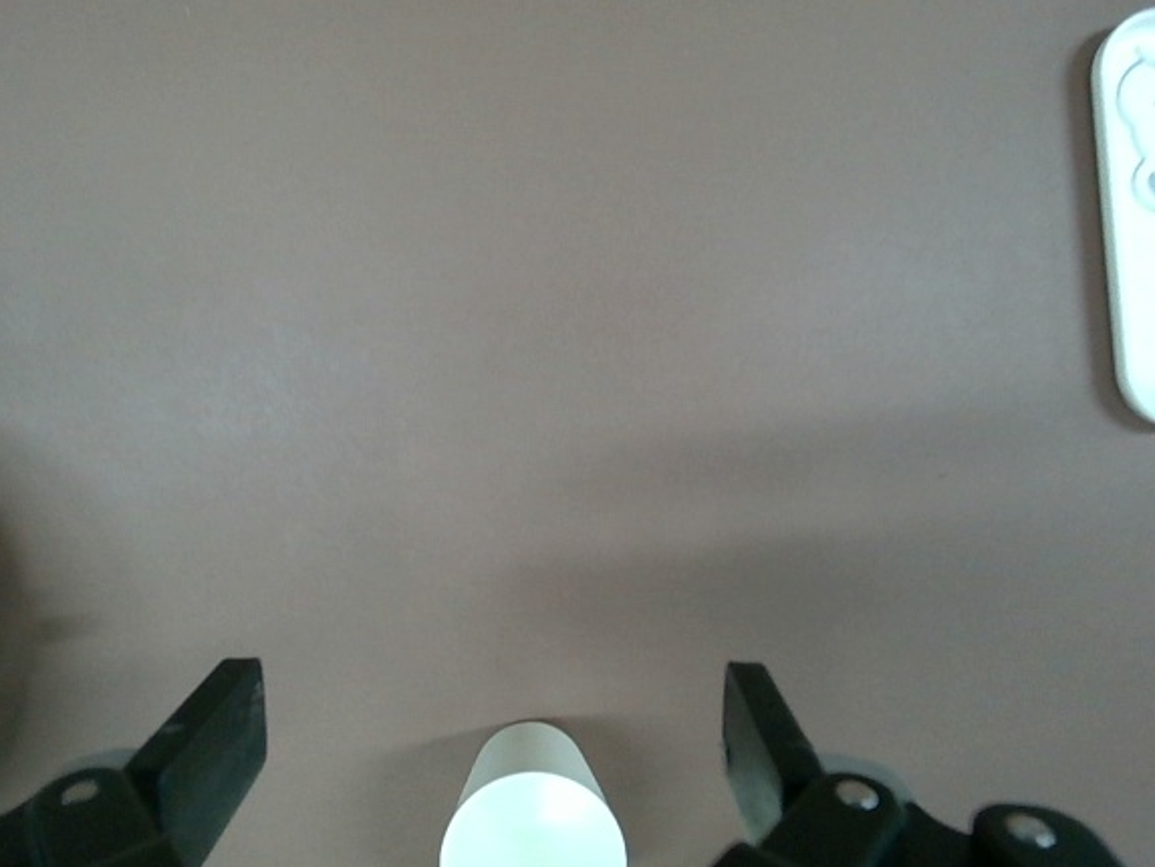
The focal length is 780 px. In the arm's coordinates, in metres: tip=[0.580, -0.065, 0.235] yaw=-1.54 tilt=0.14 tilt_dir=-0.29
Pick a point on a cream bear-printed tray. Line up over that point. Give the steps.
Cream bear-printed tray: at (1137, 321)
Spot straight below the gripper: (503, 551)
Gap right in the image: about 0.343 m
Gap up in the image: about 0.113 m
Image right, in the arm's axes = (cos(yaw), sin(yaw)) = (cos(-1.54), sin(-1.54)) = (0.031, -1.000)
Image up, in the arm's axes = (-sin(yaw), cos(yaw)) = (1.000, 0.031)
Move = gap right * image right + gap up * image up = 0.343 * (0.031, -1.000) + 0.113 * (1.000, 0.031) = (0.124, -0.339) m
New position = tip + move = (0.580, -0.065) + (0.124, -0.339) = (0.704, -0.404) m
Distance to move = sqrt(0.124^2 + (-0.339)^2) = 0.361 m
Lined up before the move (within 0.02 m)? 0.361 >= 0.02, so no
